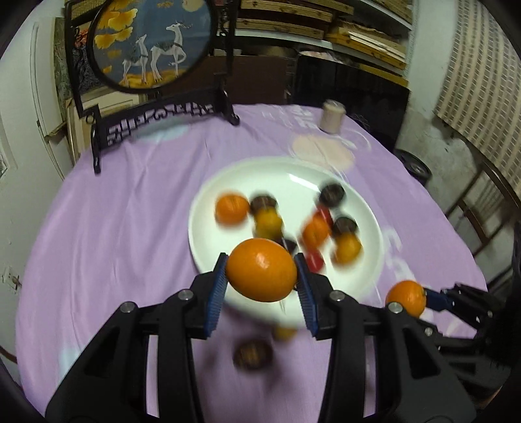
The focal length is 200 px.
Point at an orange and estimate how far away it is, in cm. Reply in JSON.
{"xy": [261, 270], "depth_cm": 9.7}
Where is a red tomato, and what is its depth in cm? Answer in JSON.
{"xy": [313, 257], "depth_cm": 21.0}
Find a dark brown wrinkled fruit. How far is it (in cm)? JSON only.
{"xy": [333, 193], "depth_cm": 28.8}
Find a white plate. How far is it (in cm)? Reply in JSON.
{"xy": [293, 181], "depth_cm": 33.2}
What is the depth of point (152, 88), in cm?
35.3
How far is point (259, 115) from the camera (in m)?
0.56
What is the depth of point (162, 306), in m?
0.07
